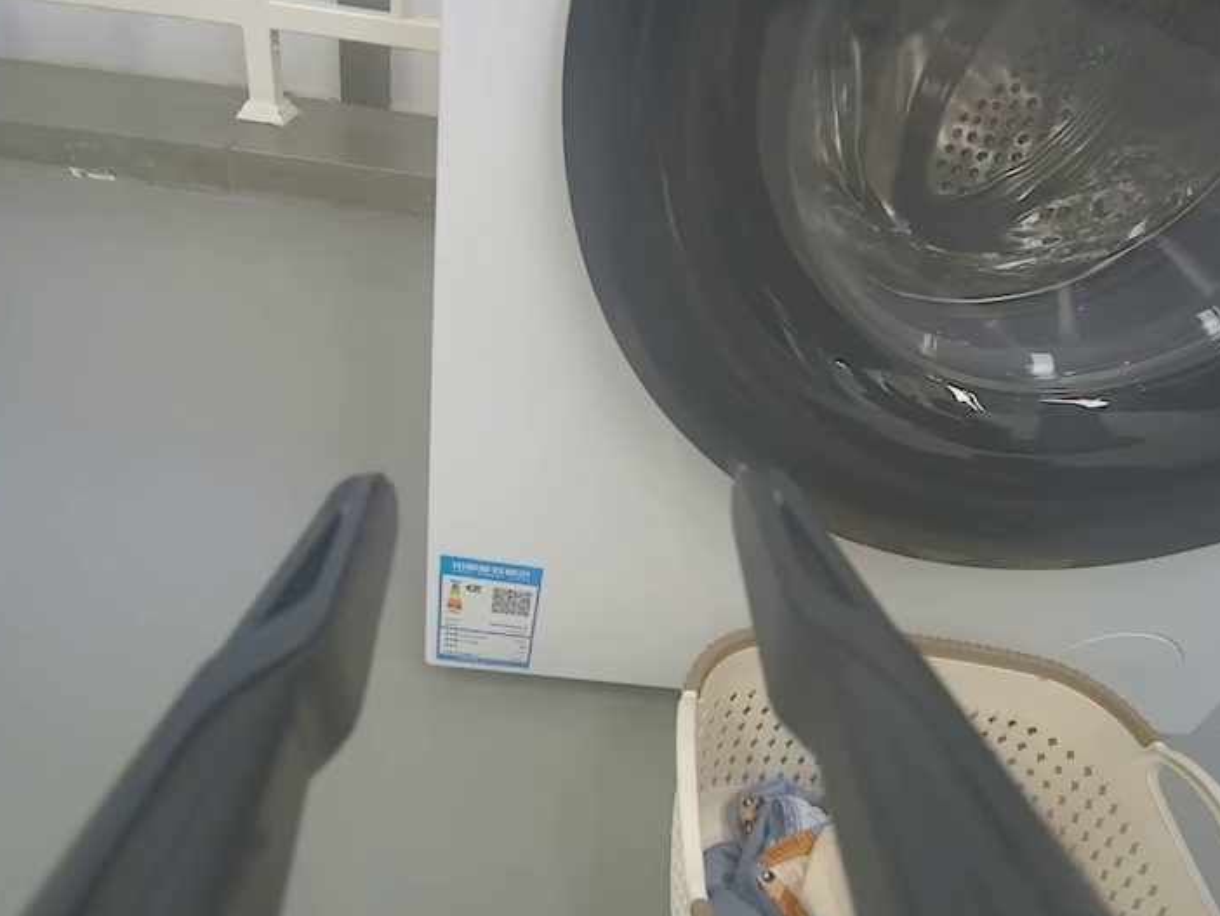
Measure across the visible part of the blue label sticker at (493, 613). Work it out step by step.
Physical span ≈ 6.3 cm
Edges: (436, 607), (536, 619)
Span in the image = √((536 - 436)² + (619 - 607)²) = 101 px
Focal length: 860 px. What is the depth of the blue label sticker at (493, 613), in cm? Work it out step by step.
Depth = focal length × physical span / span in the image = 860 × 6.3 / 101 = 53.6 cm
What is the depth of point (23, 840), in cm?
47.3
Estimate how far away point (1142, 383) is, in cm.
43.2
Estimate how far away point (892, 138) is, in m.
0.427
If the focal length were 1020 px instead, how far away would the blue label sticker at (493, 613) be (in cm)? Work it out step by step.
Depth = focal length × physical span / span in the image = 1020 × 6.3 / 101 = 63.6 cm
